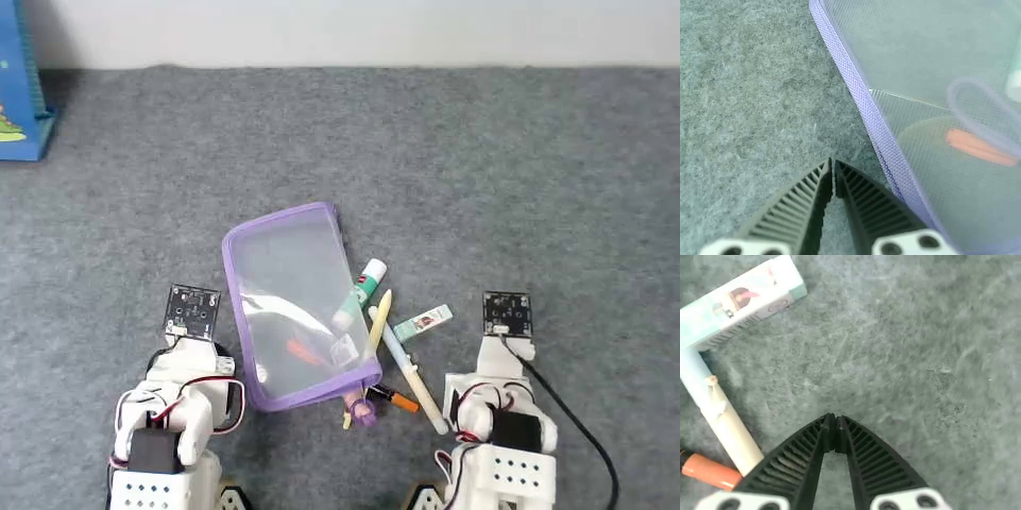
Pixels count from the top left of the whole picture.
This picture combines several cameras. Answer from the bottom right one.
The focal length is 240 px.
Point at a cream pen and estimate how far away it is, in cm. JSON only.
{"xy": [730, 430], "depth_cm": 10.8}
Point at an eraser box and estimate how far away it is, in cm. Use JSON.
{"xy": [739, 303], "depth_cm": 10.2}
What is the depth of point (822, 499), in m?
0.12
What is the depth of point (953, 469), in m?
0.12
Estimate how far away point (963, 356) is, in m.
0.12
